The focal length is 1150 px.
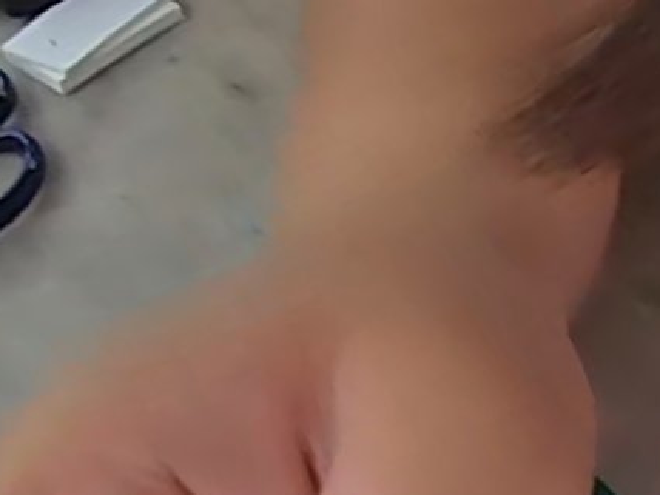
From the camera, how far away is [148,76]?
14.09 inches

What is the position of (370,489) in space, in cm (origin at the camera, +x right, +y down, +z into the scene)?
(0.4, 2.5, 12.2)

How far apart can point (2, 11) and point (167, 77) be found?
67 mm

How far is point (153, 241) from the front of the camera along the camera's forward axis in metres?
0.314

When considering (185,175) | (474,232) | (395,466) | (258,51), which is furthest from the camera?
(258,51)

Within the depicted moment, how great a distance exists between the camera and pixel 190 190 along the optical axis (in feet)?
1.063

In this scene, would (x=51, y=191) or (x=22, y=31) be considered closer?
(x=51, y=191)

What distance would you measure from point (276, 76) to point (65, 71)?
0.213 feet

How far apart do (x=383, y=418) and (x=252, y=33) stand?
0.254m

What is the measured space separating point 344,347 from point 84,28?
0.264m

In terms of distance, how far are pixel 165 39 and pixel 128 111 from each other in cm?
3.5

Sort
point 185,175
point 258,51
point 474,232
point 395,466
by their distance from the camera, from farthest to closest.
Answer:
point 258,51, point 185,175, point 474,232, point 395,466

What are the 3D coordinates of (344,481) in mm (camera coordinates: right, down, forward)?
(2, 25, 124)

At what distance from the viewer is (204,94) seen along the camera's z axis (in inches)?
13.74

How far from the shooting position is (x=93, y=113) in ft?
1.147

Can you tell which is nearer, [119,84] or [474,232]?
[474,232]

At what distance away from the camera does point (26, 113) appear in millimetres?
352

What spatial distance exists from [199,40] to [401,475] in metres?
0.265

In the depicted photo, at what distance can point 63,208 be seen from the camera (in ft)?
1.067

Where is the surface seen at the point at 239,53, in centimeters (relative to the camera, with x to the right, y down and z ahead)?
(-2.8, -6.1, 36.0)

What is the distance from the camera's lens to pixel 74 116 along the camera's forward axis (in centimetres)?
35.0

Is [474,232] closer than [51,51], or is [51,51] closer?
[474,232]

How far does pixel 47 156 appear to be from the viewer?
339 millimetres
